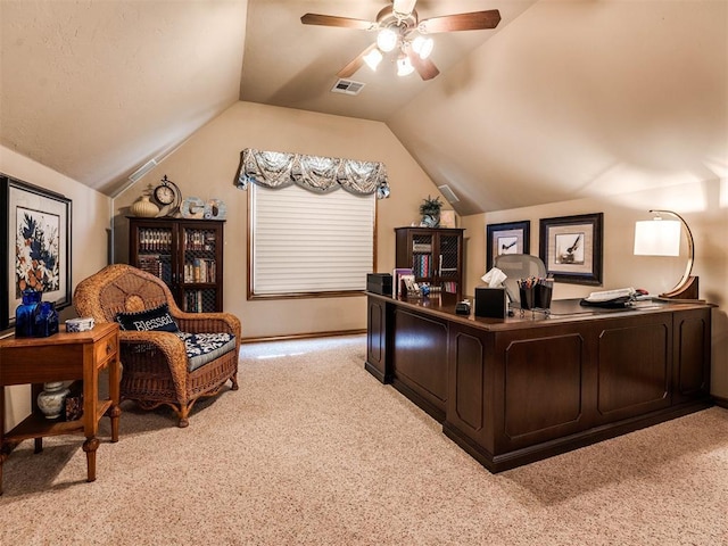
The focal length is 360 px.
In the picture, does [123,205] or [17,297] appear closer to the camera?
[17,297]

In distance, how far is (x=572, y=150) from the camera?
3.56 meters

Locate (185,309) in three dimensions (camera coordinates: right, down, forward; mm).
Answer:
(-2054, 427, 4203)

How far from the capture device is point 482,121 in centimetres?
396

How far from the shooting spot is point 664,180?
3256mm

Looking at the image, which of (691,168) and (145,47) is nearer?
(145,47)

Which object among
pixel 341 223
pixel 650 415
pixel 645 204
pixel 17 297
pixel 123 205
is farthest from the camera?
pixel 341 223

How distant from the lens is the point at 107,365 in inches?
90.2

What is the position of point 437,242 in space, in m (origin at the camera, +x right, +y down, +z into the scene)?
(1.08, -0.44, 5.37)

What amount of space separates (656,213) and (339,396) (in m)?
3.32

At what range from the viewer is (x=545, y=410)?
2.18m

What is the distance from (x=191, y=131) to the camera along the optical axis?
4297mm

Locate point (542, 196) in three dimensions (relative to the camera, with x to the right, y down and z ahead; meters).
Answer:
(2.16, -0.93, 4.43)

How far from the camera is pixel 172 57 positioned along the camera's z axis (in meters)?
2.51

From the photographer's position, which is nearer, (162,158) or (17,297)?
(17,297)

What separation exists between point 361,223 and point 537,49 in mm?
3025

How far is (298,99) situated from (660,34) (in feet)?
11.8

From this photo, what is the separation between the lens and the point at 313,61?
3643mm

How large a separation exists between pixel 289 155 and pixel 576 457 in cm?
442

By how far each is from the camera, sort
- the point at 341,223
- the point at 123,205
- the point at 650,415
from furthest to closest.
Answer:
the point at 341,223, the point at 123,205, the point at 650,415

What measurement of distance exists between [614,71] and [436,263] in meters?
3.10

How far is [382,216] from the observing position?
18.0ft

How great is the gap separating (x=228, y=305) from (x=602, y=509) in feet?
13.7
